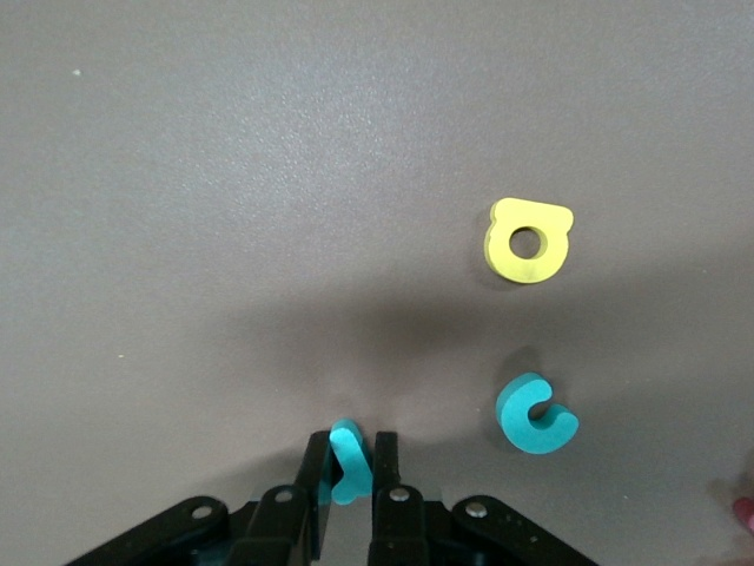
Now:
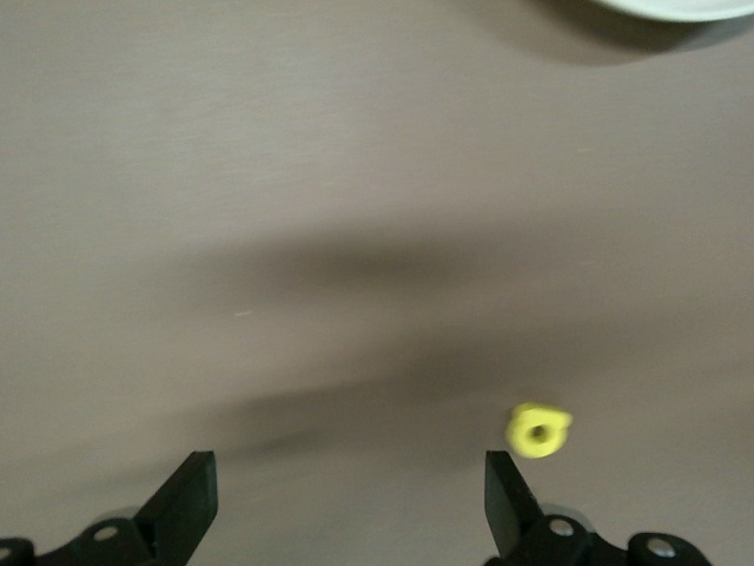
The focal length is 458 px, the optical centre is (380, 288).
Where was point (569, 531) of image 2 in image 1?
on the gripper
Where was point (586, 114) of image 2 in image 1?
out of view
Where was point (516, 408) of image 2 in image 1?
[487, 211]
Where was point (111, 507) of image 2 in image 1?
out of view
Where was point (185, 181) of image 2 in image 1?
out of view
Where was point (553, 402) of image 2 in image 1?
[546, 201]
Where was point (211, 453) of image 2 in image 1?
on the gripper
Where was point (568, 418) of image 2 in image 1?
[572, 219]
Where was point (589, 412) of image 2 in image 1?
[611, 217]
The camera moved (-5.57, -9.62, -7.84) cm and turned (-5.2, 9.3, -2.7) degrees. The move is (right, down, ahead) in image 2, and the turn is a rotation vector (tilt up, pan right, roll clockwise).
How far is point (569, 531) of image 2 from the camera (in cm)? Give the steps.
Same point in image 1: it moves with the camera, so can't triangulate
Estimated depth ≈ 10.2 cm
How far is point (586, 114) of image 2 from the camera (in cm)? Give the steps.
Same point in image 1: out of view, so can't triangulate
Estimated depth ≈ 19.8 cm
